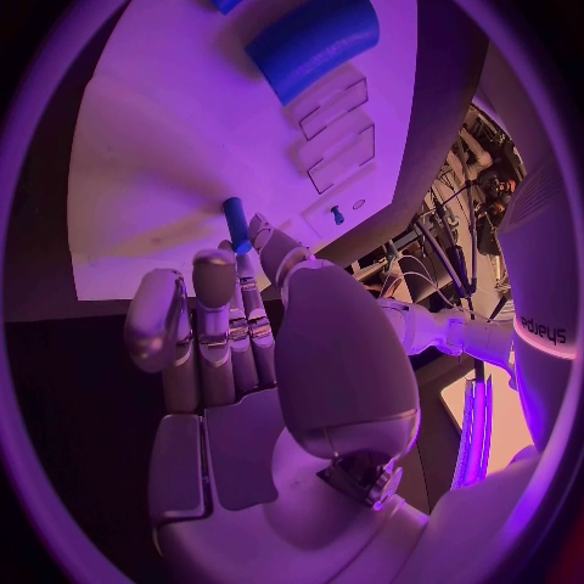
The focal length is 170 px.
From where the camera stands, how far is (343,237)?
1.176 feet

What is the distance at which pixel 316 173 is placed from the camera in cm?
12.8

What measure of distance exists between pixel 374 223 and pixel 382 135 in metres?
0.258

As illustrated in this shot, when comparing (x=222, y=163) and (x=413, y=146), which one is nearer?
(x=222, y=163)

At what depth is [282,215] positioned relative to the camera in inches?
7.75

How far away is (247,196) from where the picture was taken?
0.146 m

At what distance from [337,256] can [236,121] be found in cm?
42.6

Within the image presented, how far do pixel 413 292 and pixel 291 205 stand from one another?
5.080 ft

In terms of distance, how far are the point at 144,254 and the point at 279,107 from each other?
0.544 feet

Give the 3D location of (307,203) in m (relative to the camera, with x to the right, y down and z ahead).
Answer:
(0.025, -0.088, 0.194)

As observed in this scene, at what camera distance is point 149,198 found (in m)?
0.091

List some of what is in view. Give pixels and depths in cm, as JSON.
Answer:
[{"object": "peg", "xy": [236, 222], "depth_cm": 12.2}]

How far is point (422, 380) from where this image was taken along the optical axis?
2050 millimetres

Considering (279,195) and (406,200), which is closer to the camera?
(279,195)

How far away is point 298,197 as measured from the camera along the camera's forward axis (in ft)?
0.585

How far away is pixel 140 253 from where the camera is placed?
12.6cm

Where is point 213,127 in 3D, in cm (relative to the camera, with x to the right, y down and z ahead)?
(-4.7, -8.4, 7.8)

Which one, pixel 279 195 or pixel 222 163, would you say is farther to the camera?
pixel 279 195
